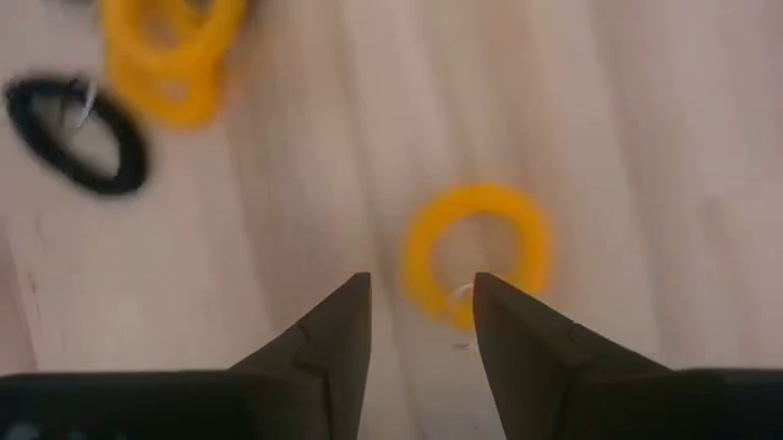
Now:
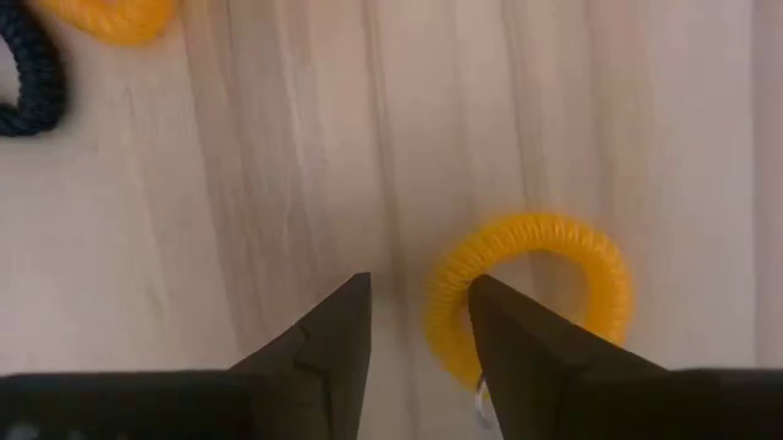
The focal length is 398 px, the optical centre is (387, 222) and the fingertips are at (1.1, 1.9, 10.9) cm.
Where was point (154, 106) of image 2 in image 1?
[206, 170]
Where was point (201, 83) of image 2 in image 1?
[237, 153]
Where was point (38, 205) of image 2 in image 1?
[126, 244]
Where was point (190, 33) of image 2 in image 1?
[228, 121]
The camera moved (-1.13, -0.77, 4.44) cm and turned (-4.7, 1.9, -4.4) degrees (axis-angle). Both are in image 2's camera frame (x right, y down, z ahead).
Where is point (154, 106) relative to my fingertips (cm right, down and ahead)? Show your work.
Match in image 1: (206, 170)
Lens distortion: small
Without the rotation = (206, 170) rotated by (4.7, -1.9, 4.4) degrees = (193, 120)
Disparity in x = 193 - 154 = 39 px
Pixels from centre = 193 - 387 = -194 px
Depth = (focal length * move right - pixels from centre * move ahead) / disparity = (398 * (-1.13) - (-194) * 4.44) / 39 = (-449.74 - (-861.36)) / 39 = 411.62 / 39 = 10.6 cm
Right of the camera = (x - centre x) * depth / focal length = (154 - 387) * 10.6 / 398 = -6.2 cm
Down from the camera = (y - centre y) * depth / focal length = (106 - 222) * 10.6 / 398 = -3.1 cm
Offset = (right, down, depth) - fingertips = (-6.2, -3.1, 10.6) - (1.1, 1.9, 10.9) = (-7.3, -5.0, -0.3) cm
Between the fingers? no
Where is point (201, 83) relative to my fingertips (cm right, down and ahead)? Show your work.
Match in image 1: (237, 153)
Lens distortion: small
Without the rotation = (237, 153) rotated by (4.7, -1.9, 4.4) degrees = (226, 105)
Disparity in x = 226 - 201 = 25 px
Pixels from centre = 226 - 387 = -161 px
Depth = (focal length * move right - pixels from centre * move ahead) / disparity = (398 * (-1.13) - (-161) * 4.44) / 25 = (-449.74 - (-714.84)) / 25 = 265.1 / 25 = 10.6 cm
Right of the camera = (x - centre x) * depth / focal length = (201 - 387) * 10.6 / 398 = -5.0 cm
Down from the camera = (y - centre y) * depth / focal length = (83 - 222) * 10.6 / 398 = -3.7 cm
Offset = (right, down, depth) - fingertips = (-5.0, -3.7, 10.6) - (1.1, 1.9, 10.9) = (-6.1, -5.6, -0.3) cm
Between the fingers? no
